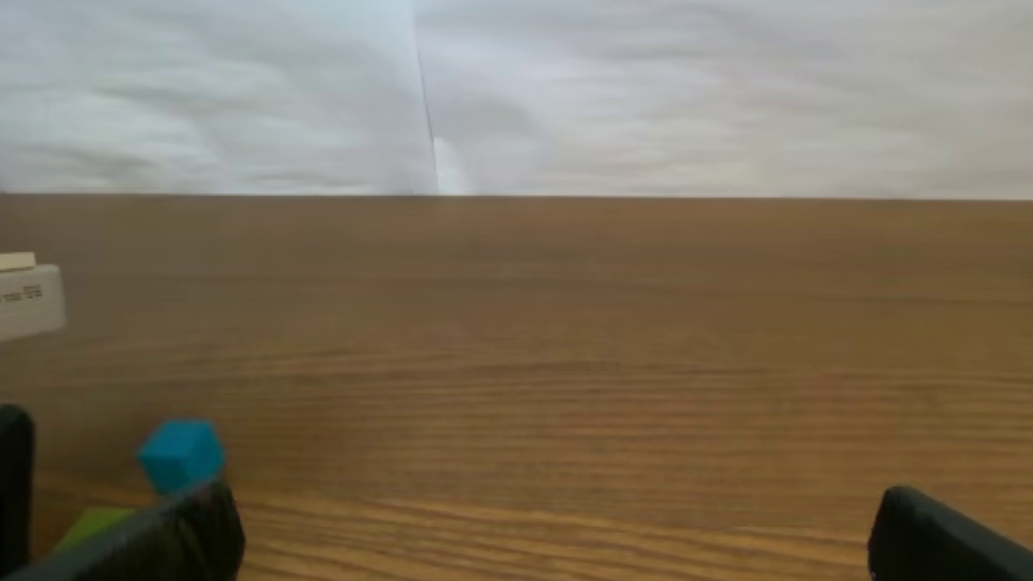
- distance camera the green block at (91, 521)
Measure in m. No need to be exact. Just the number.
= 0.32
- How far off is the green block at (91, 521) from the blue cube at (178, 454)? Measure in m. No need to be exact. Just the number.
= 0.05
